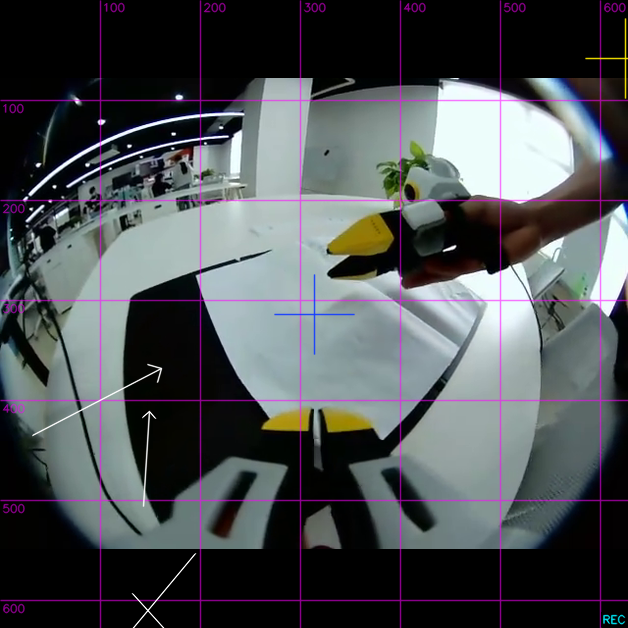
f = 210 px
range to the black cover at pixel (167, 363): 146 millimeters.
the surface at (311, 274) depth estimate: 272 millimeters.
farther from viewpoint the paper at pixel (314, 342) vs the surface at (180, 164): The surface at (180, 164).
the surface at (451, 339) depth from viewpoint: 190 millimeters.
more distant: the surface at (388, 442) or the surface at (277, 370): The surface at (277, 370).
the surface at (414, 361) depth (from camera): 169 millimeters.
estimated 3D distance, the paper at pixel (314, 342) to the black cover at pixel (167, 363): 138 millimeters.
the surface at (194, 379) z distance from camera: 140 millimeters.
